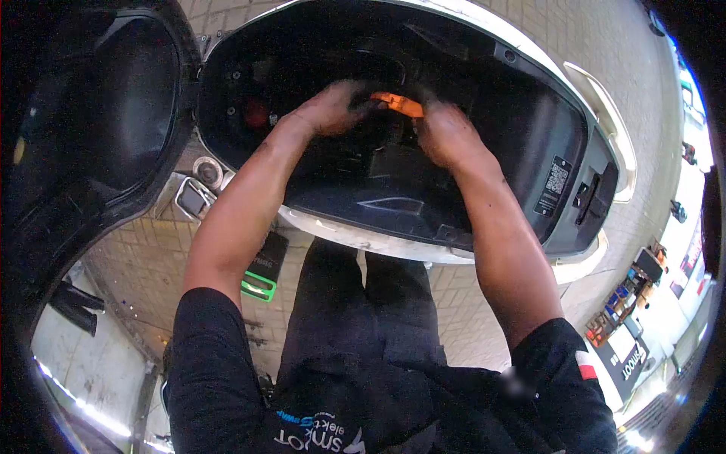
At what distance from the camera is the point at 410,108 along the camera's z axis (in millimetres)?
311

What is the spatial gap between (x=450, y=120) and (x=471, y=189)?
0.086 m

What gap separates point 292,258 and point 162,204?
87.7 centimetres

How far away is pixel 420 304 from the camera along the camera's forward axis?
0.545 meters

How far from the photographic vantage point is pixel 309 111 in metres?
0.271

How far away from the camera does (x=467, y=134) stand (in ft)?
0.776

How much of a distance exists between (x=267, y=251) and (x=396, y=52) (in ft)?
2.771

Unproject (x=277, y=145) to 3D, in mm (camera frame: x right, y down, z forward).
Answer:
(-108, -98, 262)

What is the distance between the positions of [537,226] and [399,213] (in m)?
0.201

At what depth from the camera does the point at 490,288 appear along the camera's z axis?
0.238 meters

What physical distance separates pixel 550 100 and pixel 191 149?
4.039ft

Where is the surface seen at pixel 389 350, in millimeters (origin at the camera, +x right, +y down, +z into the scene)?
(46, 234, 388)

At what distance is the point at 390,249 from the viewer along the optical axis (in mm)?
335

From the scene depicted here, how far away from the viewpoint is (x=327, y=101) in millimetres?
275

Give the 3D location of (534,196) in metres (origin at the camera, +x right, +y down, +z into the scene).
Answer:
(0.221, -0.037, 0.242)

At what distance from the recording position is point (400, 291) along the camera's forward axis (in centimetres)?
56.1

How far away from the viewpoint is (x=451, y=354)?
221.3 cm
